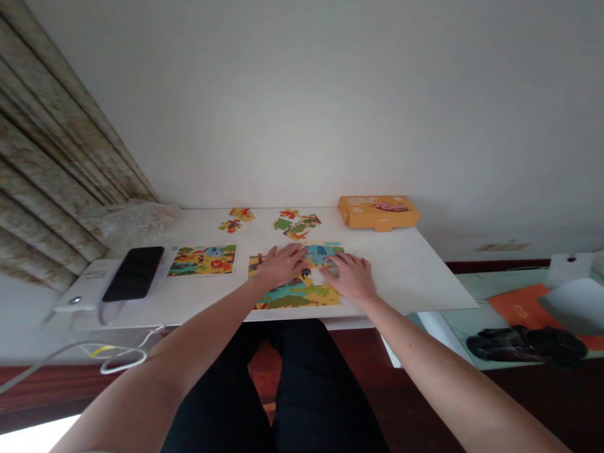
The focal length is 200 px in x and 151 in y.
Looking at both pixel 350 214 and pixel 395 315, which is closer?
pixel 395 315

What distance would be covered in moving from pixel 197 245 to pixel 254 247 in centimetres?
16.0

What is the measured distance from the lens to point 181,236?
57.2cm

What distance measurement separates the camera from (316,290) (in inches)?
18.35

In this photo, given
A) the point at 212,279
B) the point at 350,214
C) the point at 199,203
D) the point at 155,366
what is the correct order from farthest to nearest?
the point at 199,203 → the point at 350,214 → the point at 212,279 → the point at 155,366

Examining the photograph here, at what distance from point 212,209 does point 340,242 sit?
44.5 centimetres

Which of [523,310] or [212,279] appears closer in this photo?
[212,279]

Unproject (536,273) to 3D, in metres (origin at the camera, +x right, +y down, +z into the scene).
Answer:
(1.043, 0.277, 0.930)

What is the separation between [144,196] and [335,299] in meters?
0.675

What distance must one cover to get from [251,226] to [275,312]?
337mm

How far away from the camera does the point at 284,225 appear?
2.089ft

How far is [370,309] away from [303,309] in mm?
138

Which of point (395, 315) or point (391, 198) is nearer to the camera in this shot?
point (395, 315)

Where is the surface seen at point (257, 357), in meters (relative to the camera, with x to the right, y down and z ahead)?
(-0.208, 0.810, 0.924)

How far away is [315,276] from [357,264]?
0.110 metres

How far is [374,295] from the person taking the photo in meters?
0.415

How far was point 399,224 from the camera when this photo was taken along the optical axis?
2.102 ft

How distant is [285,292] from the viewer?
457 mm

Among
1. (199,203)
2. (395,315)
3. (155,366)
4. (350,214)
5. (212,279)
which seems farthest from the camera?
(199,203)

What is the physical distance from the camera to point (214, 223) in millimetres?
629

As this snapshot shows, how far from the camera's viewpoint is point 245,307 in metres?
0.351

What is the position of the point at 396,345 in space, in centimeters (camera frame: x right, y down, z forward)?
(14.8, 25.0, 32.2)

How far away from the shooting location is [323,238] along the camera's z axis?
59.8 cm
